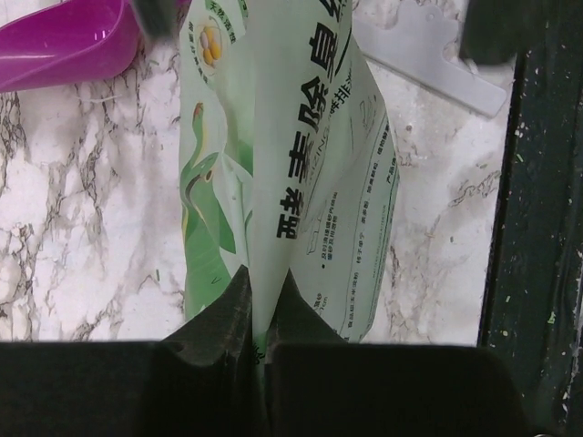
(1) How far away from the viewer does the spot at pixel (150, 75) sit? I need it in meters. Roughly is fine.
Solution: Roughly 0.30 m
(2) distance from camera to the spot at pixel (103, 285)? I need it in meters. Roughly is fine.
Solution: Roughly 0.30 m
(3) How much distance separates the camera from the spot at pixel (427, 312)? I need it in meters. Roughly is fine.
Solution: Roughly 0.29 m
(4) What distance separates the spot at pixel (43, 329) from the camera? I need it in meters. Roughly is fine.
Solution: Roughly 0.30 m
